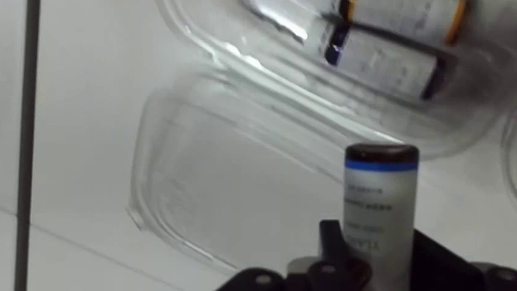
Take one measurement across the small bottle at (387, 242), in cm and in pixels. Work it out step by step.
Real size ≈ 2.3 cm
Opposite edges: (344, 239), (413, 244)
Size in pixels = √((413 − 344)² + (244 − 239)²) = 69 px
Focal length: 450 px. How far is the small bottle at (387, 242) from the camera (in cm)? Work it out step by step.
Depth = focal length × real size / size in pixels = 450 × 2.3 / 69 = 15.0 cm
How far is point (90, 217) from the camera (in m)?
0.376
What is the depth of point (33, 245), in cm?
40.7
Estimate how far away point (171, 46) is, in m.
0.294
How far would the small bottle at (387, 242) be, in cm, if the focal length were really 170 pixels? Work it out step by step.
Depth = focal length × real size / size in pixels = 170 × 2.3 / 69 = 5.7 cm
